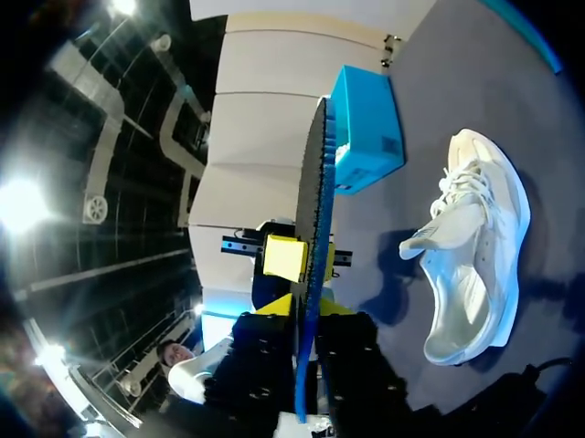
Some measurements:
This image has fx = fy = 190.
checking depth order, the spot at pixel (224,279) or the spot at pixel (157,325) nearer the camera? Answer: spot at pixel (224,279)
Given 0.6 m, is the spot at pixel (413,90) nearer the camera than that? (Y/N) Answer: Y.
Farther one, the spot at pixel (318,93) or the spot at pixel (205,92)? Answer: spot at pixel (205,92)
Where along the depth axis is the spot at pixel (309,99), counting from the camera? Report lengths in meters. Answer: 1.71
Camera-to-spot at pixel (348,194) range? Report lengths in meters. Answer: 0.73
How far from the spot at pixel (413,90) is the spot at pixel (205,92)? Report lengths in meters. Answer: 5.48
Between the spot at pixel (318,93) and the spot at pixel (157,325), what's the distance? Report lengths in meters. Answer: 6.35
